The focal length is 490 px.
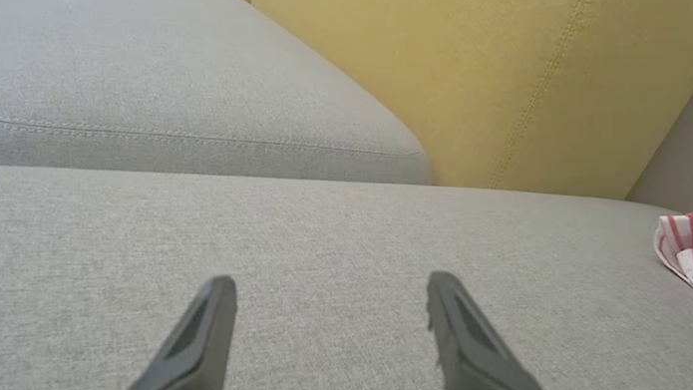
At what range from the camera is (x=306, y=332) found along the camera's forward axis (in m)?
0.200

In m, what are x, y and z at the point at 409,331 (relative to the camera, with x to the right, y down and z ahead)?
(0.028, 0.062, 0.217)

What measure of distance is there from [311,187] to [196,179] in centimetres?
8.2

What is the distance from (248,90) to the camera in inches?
22.45

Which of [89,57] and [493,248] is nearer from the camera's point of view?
[493,248]

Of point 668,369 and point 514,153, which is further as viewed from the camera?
point 514,153

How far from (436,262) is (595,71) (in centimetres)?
43.2

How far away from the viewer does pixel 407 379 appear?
190 millimetres

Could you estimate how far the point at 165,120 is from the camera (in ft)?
1.579

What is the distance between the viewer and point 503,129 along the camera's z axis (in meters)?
0.631

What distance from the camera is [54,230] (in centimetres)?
22.3

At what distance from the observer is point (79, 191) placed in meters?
0.270

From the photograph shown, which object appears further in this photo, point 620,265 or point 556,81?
point 556,81

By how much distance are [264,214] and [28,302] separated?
0.140 metres

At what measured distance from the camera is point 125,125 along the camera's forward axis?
1.503 ft

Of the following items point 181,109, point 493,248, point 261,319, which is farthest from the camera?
point 181,109

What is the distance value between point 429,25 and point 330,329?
0.631m

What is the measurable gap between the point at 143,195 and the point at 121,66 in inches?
11.62

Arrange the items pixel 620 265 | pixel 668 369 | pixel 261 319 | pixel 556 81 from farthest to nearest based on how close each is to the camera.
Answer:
pixel 556 81, pixel 620 265, pixel 668 369, pixel 261 319

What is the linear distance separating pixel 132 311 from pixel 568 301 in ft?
0.771

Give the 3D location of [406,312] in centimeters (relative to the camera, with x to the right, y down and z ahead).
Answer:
(2.9, 5.7, 23.0)

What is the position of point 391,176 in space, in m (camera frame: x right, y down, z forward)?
(0.055, -0.022, 0.613)

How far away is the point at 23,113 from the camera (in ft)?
1.385
